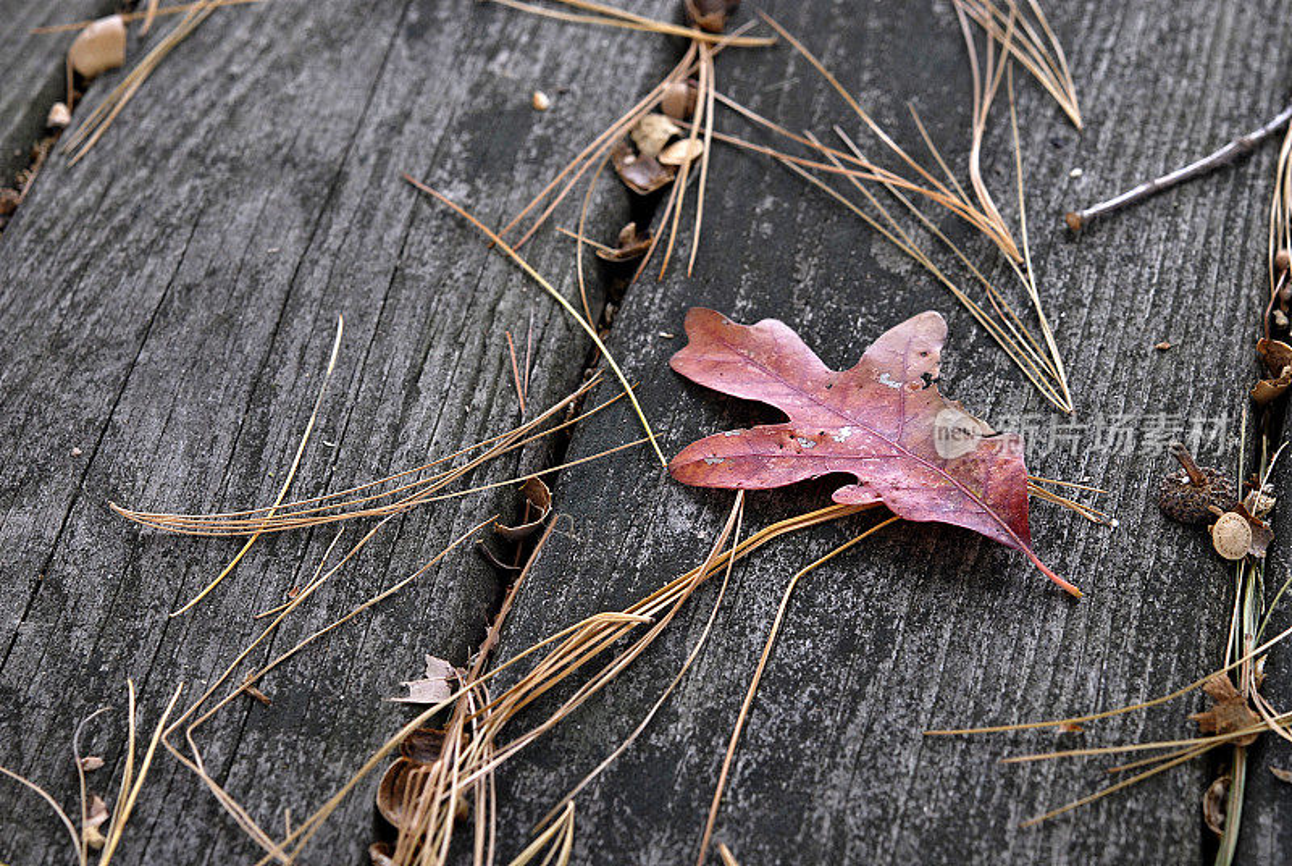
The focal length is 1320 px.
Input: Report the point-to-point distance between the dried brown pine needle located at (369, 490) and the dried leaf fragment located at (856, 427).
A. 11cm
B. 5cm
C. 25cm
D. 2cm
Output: A
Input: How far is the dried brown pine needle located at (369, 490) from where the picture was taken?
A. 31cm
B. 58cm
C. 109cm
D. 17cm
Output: A
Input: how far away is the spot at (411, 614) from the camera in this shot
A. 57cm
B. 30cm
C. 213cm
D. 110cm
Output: B
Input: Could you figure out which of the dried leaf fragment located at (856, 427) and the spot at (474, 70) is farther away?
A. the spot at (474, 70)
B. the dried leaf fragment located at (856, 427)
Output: A
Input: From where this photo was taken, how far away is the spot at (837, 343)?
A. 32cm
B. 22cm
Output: A
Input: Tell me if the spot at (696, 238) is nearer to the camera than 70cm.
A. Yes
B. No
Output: A
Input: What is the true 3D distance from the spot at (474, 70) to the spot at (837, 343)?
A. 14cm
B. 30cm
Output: A
